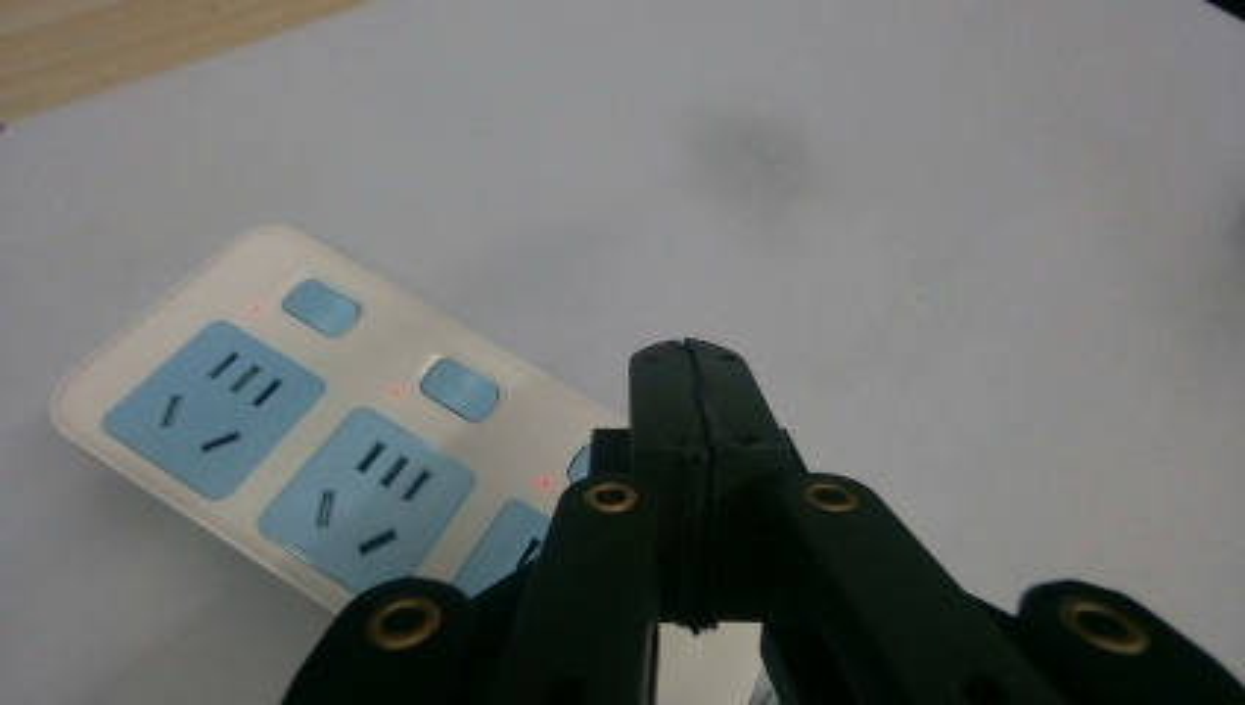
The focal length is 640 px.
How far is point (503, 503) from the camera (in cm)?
14.5
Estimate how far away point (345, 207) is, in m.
0.212
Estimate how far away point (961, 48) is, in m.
0.334
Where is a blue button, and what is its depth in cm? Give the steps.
Pixel: (318, 304)
Edge pixels: (293, 291), (352, 325)
Apparent span = √((352 − 293)² + (325 − 291)²) = 68 px
True span ≈ 1.8 cm
Distance from the camera = focal length × true span ÷ apparent span = 640 × 1.8 ÷ 68 = 16.9 cm
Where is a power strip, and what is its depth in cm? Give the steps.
Pixel: (339, 430)
Edge pixels: (250, 557), (407, 295)
Apparent span = √((407 − 250)² + (557 − 295)²) = 305 px
True span ≈ 7.0 cm
Distance from the camera = focal length × true span ÷ apparent span = 640 × 7.0 ÷ 305 = 14.7 cm
